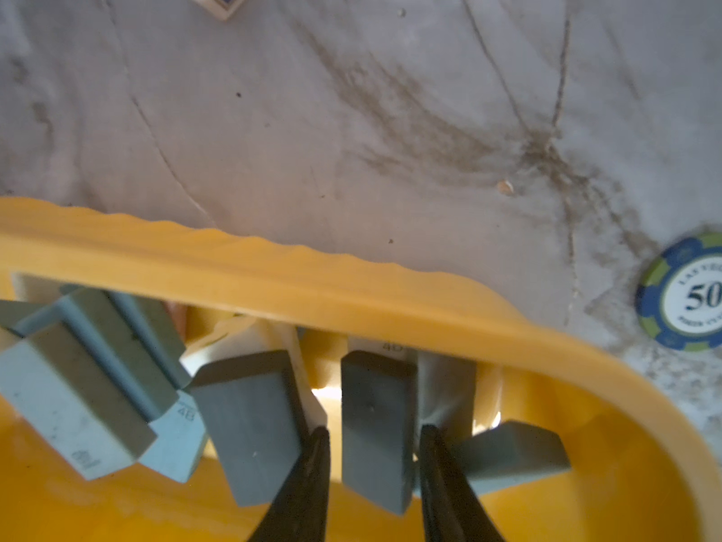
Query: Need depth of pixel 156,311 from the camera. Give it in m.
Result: 0.105 metres, roughly.
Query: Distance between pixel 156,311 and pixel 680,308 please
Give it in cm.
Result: My estimate is 17.8 centimetres.
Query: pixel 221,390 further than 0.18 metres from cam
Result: nope
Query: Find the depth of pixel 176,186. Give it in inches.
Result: Looks like 4.4 inches.
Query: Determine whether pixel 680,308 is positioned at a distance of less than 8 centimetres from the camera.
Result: nope
